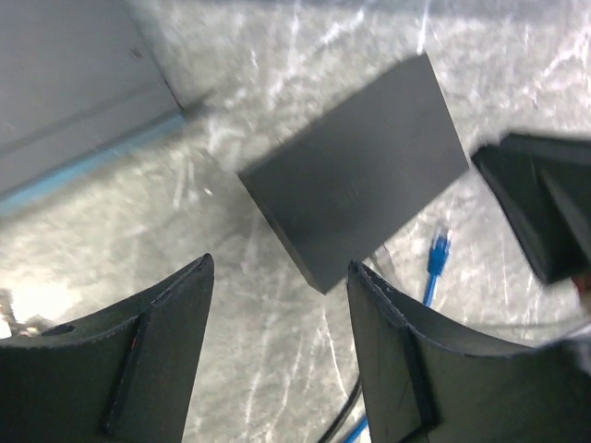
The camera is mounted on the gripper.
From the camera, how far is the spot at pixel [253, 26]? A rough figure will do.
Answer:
about 227 mm
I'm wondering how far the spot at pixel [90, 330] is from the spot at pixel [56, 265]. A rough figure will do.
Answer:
about 155 mm
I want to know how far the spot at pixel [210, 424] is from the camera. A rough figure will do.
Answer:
about 254 mm
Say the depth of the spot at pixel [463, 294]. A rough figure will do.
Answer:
about 346 mm
